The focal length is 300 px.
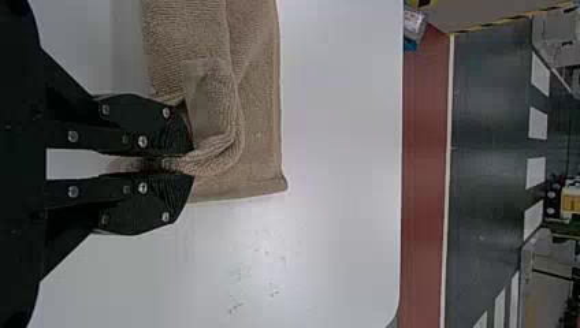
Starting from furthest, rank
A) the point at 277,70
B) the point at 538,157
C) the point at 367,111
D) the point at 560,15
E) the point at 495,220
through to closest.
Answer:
the point at 538,157, the point at 560,15, the point at 495,220, the point at 367,111, the point at 277,70

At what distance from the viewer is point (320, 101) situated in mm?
366

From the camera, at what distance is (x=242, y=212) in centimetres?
29.6

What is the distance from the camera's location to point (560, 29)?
5.148 metres

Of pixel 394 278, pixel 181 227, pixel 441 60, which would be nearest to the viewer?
pixel 181 227

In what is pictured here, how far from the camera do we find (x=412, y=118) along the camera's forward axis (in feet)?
7.314

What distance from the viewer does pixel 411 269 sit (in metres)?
2.349

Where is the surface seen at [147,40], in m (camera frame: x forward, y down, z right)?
(0.221, -0.092, -0.110)

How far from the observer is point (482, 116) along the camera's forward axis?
3.399m

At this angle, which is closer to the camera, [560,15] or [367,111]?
[367,111]

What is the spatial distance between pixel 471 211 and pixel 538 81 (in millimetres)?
4185

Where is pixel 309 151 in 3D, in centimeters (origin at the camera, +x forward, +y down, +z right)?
(35.7, -1.4, 1.8)

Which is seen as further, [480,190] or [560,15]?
[560,15]

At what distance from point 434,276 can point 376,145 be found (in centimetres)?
271.9

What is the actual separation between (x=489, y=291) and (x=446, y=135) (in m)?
2.666

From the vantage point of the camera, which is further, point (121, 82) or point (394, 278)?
point (394, 278)

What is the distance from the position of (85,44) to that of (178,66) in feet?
0.205

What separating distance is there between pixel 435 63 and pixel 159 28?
8.811ft

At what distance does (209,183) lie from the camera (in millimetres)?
260

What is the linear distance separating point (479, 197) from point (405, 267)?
71.85 inches

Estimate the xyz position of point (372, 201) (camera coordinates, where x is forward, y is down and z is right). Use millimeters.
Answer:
(448, 59, 118)

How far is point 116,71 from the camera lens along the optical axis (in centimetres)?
22.0

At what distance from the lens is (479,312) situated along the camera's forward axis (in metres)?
3.682
